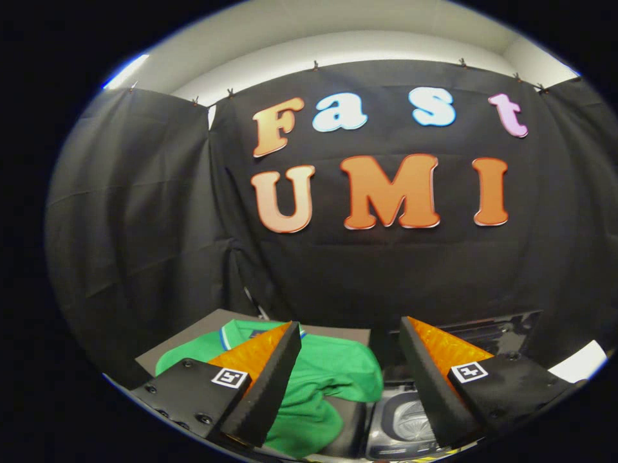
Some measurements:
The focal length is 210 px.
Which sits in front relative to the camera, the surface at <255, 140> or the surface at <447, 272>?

the surface at <447, 272>

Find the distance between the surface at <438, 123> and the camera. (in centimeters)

63.6 centimetres

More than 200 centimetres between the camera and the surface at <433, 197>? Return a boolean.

false

